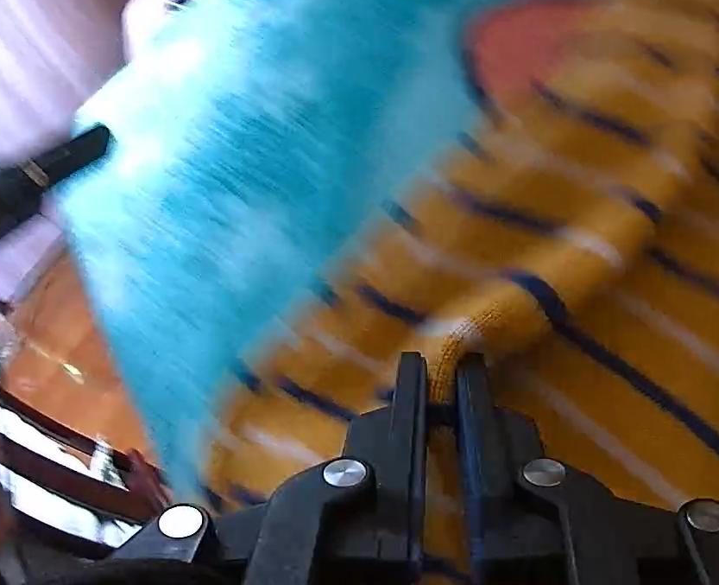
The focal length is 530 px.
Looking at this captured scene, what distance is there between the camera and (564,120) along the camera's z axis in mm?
166

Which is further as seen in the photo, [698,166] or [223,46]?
[223,46]

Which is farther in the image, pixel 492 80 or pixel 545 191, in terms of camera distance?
pixel 492 80

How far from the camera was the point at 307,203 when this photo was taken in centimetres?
23.9

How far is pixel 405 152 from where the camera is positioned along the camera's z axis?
0.232 metres

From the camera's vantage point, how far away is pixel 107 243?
29.2 centimetres

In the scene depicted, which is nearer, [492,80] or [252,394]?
[252,394]

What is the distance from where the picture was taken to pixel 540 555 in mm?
67

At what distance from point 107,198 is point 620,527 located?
34.0 centimetres

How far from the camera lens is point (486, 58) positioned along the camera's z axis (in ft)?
0.801

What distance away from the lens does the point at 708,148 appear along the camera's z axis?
143 millimetres

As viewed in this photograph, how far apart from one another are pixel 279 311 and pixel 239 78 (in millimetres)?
196

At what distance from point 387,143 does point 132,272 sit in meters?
0.149

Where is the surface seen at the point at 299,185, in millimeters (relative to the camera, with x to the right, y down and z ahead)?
(-29, -50, 249)

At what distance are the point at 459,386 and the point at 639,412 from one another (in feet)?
0.190

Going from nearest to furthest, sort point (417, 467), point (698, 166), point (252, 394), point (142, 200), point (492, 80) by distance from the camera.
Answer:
point (417, 467), point (698, 166), point (252, 394), point (492, 80), point (142, 200)

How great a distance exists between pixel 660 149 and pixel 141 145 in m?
0.318

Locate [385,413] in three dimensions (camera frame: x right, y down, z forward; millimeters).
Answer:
(5, 24, 103)

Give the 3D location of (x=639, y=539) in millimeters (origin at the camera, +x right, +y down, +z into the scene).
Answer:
(40, 39, 67)

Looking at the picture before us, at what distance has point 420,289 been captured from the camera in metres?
0.165

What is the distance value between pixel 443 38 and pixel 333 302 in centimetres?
17.3

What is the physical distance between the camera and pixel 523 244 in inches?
6.17

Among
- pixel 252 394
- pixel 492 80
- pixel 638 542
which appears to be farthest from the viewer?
pixel 492 80
